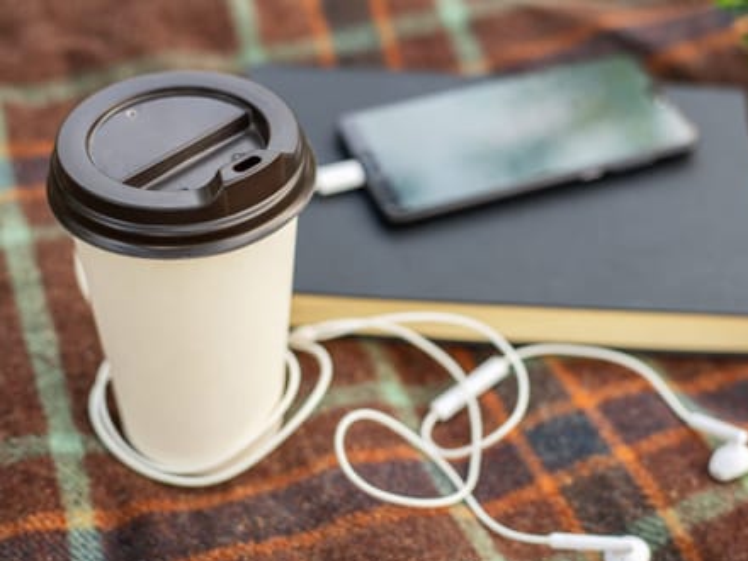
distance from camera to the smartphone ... 71.7 cm.
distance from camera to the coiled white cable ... 64.2 cm.
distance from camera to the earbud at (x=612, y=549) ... 59.7 cm.
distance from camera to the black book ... 68.4 cm.
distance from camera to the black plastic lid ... 53.9 cm.
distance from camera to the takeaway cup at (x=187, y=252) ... 51.7 cm.
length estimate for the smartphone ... 13.8 cm.
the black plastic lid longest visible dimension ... 8.2 cm.
